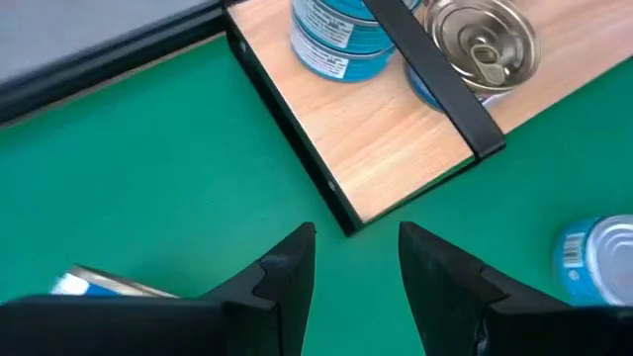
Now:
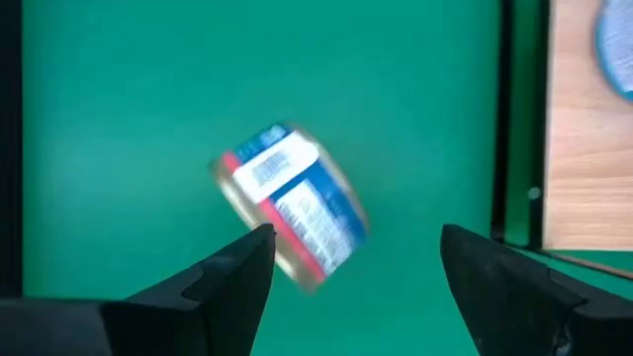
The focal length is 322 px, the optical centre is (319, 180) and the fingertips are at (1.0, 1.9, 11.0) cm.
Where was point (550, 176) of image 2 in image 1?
[329, 167]
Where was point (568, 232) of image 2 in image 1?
[373, 198]
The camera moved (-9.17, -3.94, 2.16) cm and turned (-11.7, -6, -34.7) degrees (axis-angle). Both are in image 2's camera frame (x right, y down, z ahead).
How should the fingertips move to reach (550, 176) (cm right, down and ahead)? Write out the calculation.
Same point in image 1: (329, 167)
Lens distortion: small
Corrected for the turn = (329, 167) rotated by (11.7, 6, 34.7) degrees = (387, 122)
Shift in x = 387 - 550 = -163 px
Pixels from centre = 387 - 319 = 68 px
Depth = (focal length · move right - pixels from centre · move ahead) / shift = (322 · (-9.17) - 68 · 2.16) / (-163) = (-2952.74 - 146.88) / (-163) = -3099.62 / (-163) = 19.0 cm
Right of the camera ≈ 13.8 cm
Down from the camera ≈ -0.3 cm
From the fingertips = (right, down, depth) - fingertips = (13.8, -0.3, 19.0) - (1.0, 1.9, 11.0) = (12.8, -2.2, 8.0) cm
Between the fingers? no
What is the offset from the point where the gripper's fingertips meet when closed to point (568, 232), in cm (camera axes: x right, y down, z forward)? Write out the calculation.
Same point in image 1: (373, 198)
Lens distortion: small
Corrected for the turn = (373, 198) rotated by (11.7, 6, 34.7) degrees = (405, 174)
Shift in x = 405 - 568 = -163 px
Pixels from centre = 405 - 319 = 86 px
Depth = (focal length · move right - pixels from centre · move ahead) / shift = (322 · (-9.17) - 86 · 2.16) / (-163) = (-2952.74 - 185.76) / (-163) = -3138.5 / (-163) = 19.3 cm
Right of the camera ≈ 15.2 cm
Down from the camera ≈ 3.2 cm
From the fingertips = (right, down, depth) - fingertips = (15.2, 3.2, 19.3) - (1.0, 1.9, 11.0) = (14.2, 1.3, 8.3) cm
Between the fingers? no
